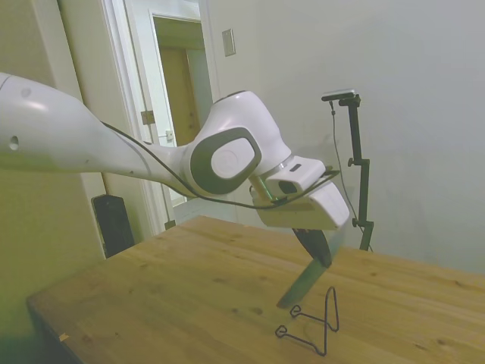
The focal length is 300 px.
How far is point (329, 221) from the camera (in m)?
0.449
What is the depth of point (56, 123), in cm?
33.4
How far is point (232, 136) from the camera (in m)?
0.424
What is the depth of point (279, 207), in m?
0.536
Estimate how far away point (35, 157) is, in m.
0.334
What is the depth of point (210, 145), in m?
0.413
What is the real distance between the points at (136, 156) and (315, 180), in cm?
28.5
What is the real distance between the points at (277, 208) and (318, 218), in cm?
9.2
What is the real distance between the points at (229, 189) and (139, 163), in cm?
16.2
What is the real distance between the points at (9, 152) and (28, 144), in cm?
2.2
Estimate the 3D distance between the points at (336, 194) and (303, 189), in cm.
5.6
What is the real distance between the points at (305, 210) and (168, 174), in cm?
23.6
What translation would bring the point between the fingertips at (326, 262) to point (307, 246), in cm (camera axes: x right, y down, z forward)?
-3.6, -3.1, -0.5
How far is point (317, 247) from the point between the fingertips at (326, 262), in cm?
4.8
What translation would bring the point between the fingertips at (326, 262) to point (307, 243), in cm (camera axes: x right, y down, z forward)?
-3.8, -3.8, -1.1
